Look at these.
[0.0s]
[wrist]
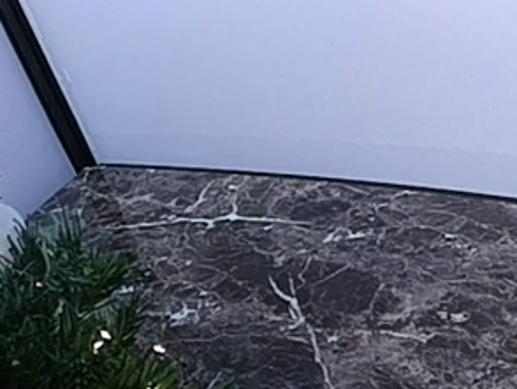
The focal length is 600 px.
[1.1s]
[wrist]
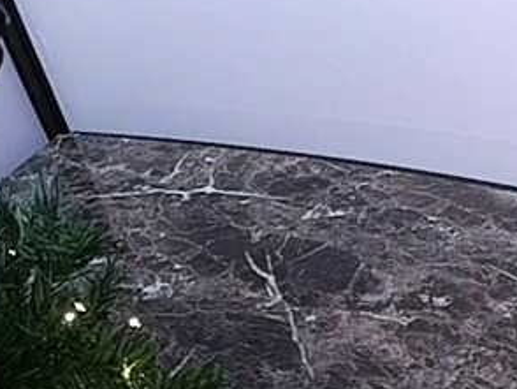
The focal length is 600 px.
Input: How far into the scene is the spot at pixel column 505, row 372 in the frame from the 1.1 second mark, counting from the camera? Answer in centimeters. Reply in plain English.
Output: About 40.5 centimeters.
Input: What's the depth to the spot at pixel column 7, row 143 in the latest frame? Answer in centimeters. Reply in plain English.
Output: The spot at pixel column 7, row 143 in the latest frame sits about 89.1 centimeters away.
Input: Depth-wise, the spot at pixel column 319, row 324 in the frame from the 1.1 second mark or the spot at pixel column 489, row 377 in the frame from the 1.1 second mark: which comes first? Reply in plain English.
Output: The spot at pixel column 489, row 377 in the frame from the 1.1 second mark is the nearer one.
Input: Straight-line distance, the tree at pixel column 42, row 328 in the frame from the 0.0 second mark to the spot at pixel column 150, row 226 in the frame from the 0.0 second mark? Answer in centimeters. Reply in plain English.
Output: My estimate is 46.7 centimeters.
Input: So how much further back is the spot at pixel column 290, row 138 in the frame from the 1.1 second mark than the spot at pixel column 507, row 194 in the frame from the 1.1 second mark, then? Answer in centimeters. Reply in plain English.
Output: Roughly 17.2 centimeters.
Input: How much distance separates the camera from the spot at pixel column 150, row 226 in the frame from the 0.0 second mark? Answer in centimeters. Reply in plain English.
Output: Close to 73.6 centimeters.
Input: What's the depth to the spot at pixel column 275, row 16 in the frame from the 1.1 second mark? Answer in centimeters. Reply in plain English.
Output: Around 65.3 centimeters.
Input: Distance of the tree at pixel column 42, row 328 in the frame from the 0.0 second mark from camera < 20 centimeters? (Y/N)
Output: N
